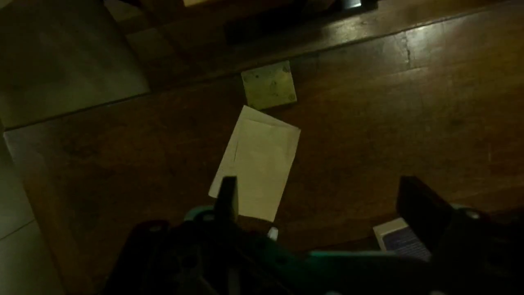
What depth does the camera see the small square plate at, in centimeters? 46
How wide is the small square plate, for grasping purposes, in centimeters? 8
